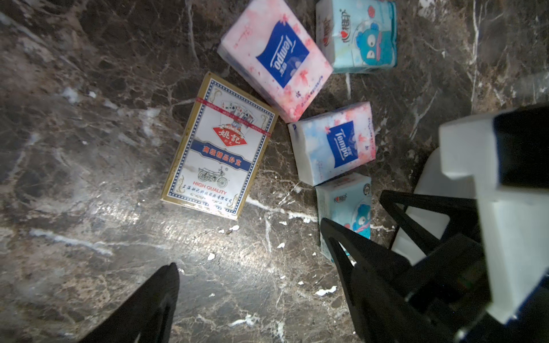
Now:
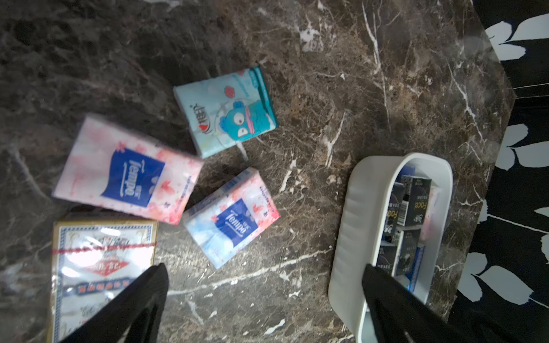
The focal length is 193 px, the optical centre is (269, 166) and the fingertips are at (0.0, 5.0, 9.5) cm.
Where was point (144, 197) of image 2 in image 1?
[285, 77]
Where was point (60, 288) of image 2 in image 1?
[192, 139]
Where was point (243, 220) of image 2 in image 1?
[348, 144]
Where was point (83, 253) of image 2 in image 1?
[219, 114]
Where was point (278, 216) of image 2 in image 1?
[374, 157]
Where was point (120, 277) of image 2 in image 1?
[236, 154]
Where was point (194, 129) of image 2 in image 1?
[335, 34]
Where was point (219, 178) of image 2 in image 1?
[324, 105]
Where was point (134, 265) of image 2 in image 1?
[249, 148]
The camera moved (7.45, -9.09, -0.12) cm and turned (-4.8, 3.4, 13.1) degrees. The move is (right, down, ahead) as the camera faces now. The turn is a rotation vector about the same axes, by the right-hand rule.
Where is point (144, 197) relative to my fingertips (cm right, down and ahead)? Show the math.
In image 1: (285, 77)
Lens distortion: small
Corrected for the turn = (285, 77) rotated by (4.8, -3.4, -13.1) degrees = (251, 57)
Parallax in y = 57 - 197 = -140 px
Pixels from centre = 57 - 166 = -109 px
Depth = (focal length · move down - pixels from centre · move ahead) / parallax = (193 · (-9.09) - (-109) · (-0.12)) / (-140) = (-1754.37 - 13.08) / (-140) = -1767.45 / (-140) = 12.6 cm
Right of the camera = (x - centre x) · depth / focal length = (144 - 269) · 12.6 / 193 = -8.2 cm
Down from the camera = (y - centre y) · depth / focal length = (197 - 166) · 12.6 / 193 = 2.0 cm
From the fingertips = (right, down, depth) - fingertips = (-8.2, 2.0, 12.6) - (0.0, 5.0, 9.5) = (-8.2, -3.0, 3.1) cm
Between the fingers? no
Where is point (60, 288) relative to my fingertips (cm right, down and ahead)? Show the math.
In image 1: (192, 139)
Lens distortion: small
Corrected for the turn = (192, 139) rotated by (4.8, -3.4, -13.1) degrees = (171, 142)
Parallax in y = 142 - 288 = -146 px
Pixels from centre = 142 - 166 = -24 px
Depth = (focal length · move down - pixels from centre · move ahead) / parallax = (193 · (-9.09) - (-24) · (-0.12)) / (-146) = (-1754.37 - 2.88) / (-146) = -1757.25 / (-146) = 12.0 cm
Right of the camera ≈ -13.0 cm
Down from the camera ≈ 7.1 cm
From the fingertips = (right, down, depth) - fingertips = (-13.0, 7.1, 12.0) - (0.0, 5.0, 9.5) = (-13.0, 2.1, 2.5) cm
Between the fingers? no
